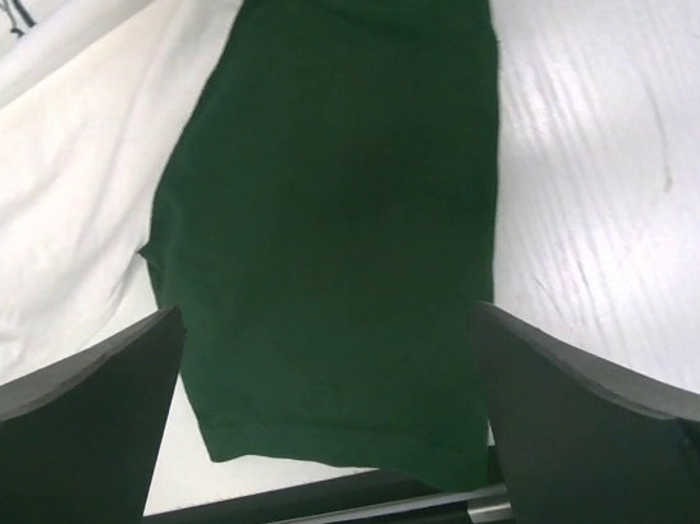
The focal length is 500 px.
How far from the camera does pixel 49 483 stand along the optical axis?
7.6 centimetres

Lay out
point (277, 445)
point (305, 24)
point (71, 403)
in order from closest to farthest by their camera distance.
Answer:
point (71, 403)
point (305, 24)
point (277, 445)

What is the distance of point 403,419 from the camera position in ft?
0.95

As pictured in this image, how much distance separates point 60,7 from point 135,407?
0.26 metres

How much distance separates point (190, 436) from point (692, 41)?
361mm

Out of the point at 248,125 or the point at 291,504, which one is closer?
the point at 248,125

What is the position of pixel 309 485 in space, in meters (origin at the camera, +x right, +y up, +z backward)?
(-0.027, -0.149, -0.329)

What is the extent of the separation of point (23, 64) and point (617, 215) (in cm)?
34.3

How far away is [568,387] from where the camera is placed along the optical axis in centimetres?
9.0

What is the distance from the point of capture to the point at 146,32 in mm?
270

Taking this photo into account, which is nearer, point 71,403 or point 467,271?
point 71,403

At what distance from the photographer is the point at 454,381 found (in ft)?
0.91

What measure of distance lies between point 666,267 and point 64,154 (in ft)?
1.13

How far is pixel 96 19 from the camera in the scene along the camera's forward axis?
0.27m

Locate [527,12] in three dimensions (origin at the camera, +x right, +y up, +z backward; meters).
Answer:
(0.083, 0.117, -0.231)

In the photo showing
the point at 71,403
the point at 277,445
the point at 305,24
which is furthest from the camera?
the point at 277,445

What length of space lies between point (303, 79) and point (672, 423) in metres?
0.23

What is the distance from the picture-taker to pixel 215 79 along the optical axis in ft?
0.85

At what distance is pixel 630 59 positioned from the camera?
0.748ft

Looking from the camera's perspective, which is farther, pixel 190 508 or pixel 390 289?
pixel 190 508

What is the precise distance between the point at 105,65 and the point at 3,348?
0.22 meters

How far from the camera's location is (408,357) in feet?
0.92

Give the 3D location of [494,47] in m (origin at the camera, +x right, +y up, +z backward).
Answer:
(0.066, 0.099, -0.228)
